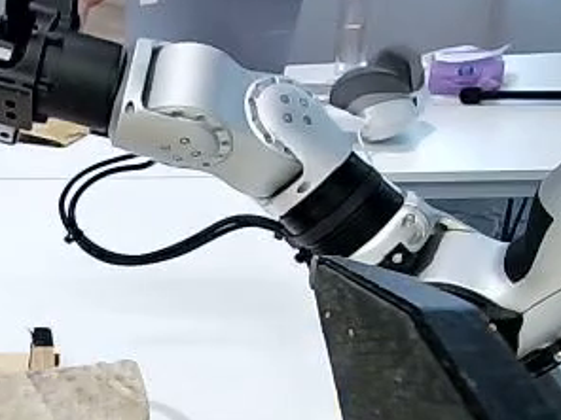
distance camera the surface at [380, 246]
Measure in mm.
Approx. 328 millimeters.

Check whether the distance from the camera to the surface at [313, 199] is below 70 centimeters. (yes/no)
Yes.

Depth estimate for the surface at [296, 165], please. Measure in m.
Approx. 0.309 meters.

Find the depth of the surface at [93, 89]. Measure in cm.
Approx. 27.8 centimeters.

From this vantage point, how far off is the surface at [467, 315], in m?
Approx. 0.075 meters.

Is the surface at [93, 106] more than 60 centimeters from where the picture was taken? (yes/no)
No.

